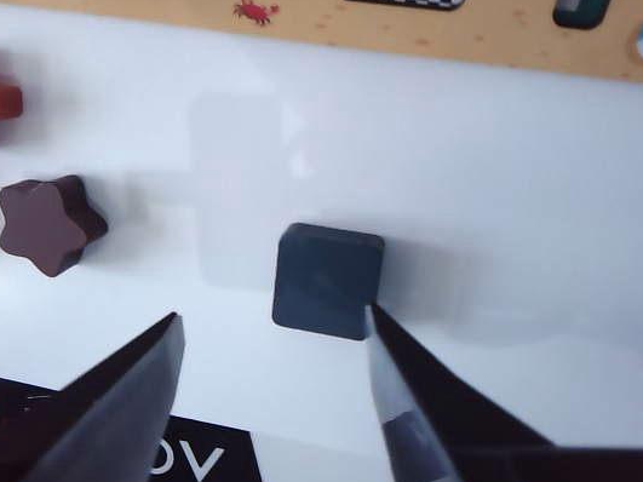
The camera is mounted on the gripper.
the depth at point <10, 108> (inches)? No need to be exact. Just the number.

7

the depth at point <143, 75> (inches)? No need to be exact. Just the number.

6

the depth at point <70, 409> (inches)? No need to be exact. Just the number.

3

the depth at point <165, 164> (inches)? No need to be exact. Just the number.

7

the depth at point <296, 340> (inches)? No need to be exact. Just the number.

7

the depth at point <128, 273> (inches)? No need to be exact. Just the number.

7

